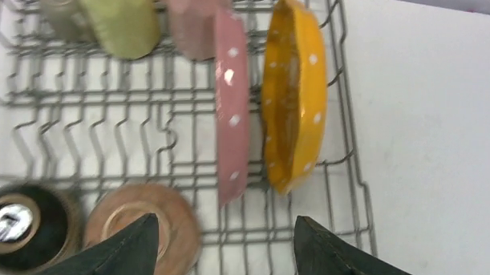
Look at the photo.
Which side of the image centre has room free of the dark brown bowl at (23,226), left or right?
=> Right
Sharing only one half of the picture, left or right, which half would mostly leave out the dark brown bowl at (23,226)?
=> Right
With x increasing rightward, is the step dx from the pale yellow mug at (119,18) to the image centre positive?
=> Yes
